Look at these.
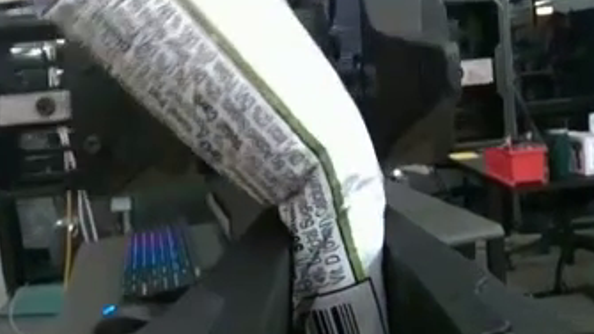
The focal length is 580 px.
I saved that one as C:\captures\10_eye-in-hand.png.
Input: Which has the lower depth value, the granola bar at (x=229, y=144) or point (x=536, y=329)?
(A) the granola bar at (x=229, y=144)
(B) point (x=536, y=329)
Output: B
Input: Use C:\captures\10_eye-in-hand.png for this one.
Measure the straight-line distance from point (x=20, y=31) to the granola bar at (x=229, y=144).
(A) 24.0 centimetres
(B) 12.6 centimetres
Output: B
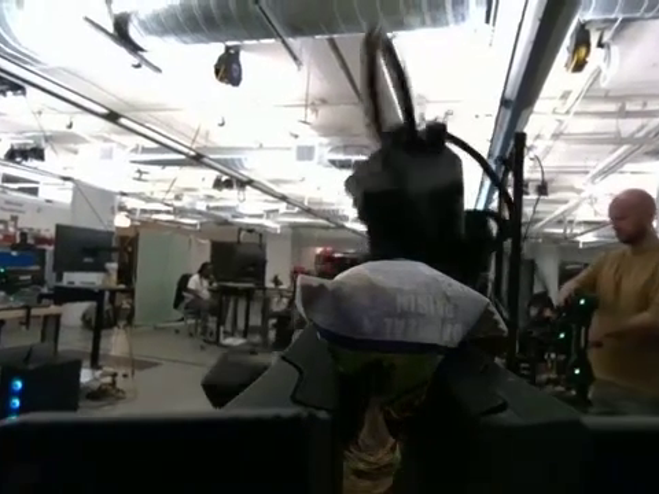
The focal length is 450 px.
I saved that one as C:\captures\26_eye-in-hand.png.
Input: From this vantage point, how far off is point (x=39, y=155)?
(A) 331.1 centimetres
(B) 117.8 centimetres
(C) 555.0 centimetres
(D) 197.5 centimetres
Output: C
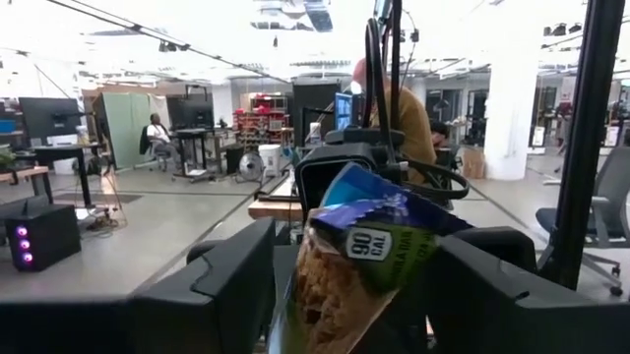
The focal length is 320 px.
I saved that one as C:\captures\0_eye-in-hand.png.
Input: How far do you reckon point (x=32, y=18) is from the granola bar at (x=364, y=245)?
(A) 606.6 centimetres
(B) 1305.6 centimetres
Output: A
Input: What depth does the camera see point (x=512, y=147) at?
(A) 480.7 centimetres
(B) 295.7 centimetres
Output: A
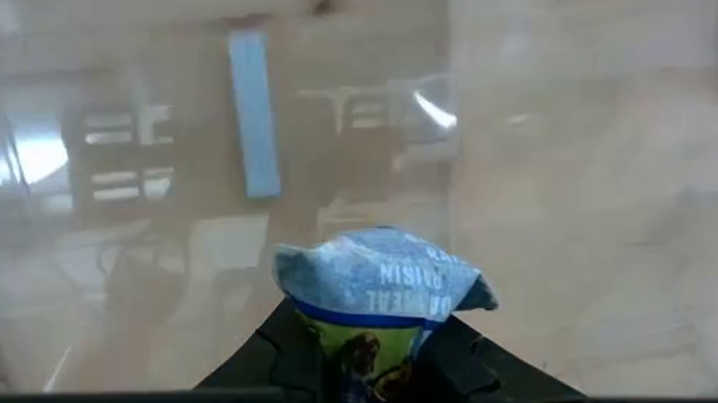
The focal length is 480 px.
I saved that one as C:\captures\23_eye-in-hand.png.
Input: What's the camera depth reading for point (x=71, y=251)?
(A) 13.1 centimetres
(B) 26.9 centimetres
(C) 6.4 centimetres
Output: A
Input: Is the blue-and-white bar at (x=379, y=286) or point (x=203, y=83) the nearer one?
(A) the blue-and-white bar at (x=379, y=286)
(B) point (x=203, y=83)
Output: A
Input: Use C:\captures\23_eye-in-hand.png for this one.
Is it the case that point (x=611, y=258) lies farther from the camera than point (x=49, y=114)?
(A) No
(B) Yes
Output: B
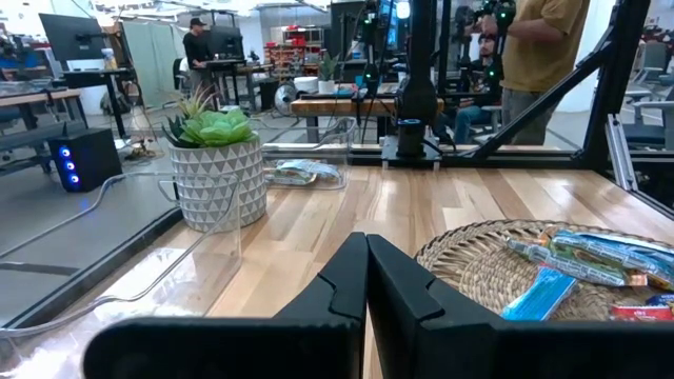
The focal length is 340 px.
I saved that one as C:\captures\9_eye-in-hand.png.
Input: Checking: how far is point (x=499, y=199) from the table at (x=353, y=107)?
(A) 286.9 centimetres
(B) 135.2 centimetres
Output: B
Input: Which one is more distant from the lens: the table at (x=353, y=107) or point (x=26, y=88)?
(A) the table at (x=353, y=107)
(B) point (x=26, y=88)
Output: B
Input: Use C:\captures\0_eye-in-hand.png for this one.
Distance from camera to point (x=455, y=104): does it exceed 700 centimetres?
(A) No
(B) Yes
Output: A
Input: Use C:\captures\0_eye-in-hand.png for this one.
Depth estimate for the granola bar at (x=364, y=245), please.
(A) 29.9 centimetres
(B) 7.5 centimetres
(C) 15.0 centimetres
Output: B
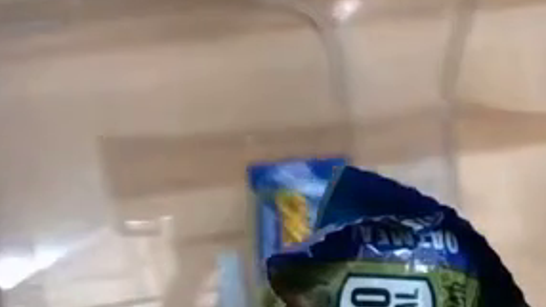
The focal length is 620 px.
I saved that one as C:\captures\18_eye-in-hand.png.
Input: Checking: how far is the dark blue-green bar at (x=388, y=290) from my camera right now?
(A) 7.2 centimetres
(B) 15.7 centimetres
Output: A
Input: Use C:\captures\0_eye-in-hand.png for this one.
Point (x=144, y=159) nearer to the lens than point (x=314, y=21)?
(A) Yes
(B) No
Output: B
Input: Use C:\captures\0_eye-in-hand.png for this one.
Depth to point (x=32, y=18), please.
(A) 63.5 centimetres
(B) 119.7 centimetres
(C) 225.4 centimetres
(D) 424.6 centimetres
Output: D
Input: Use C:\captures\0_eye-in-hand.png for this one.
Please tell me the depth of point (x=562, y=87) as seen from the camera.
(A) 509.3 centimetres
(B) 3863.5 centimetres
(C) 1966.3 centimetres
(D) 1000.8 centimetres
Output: A
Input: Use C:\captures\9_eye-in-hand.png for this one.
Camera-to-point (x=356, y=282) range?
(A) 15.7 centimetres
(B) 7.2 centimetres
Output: B
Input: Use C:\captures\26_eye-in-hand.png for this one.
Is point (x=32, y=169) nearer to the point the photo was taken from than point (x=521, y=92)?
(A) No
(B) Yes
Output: A
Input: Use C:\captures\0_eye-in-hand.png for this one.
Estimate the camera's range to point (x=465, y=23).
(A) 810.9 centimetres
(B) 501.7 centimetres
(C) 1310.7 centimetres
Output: B
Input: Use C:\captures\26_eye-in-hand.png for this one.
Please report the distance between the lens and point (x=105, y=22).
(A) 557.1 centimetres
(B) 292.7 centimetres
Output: B
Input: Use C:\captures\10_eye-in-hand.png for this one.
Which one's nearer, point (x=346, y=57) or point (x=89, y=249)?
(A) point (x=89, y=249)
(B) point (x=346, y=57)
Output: B
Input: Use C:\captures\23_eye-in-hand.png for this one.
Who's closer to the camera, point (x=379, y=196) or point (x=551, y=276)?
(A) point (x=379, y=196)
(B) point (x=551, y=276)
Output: A
